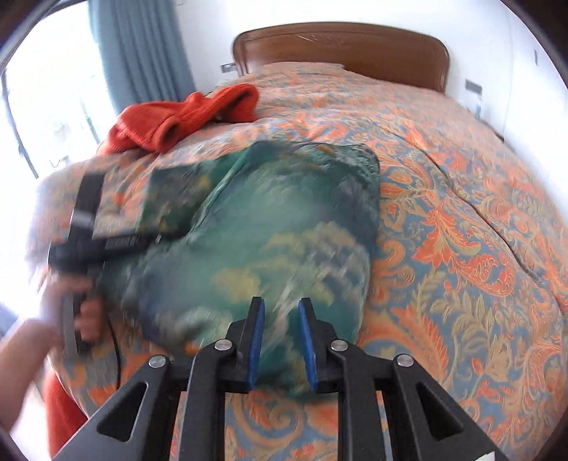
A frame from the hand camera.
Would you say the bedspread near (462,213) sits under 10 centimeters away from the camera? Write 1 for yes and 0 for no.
0
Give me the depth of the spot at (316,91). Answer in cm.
85.5 centimeters.
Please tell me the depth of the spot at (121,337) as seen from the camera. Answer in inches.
7.0 inches.
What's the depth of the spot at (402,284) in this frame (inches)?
7.5 inches.
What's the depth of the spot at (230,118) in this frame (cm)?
57.9 centimeters.
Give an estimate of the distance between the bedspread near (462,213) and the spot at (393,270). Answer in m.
0.169 meters.
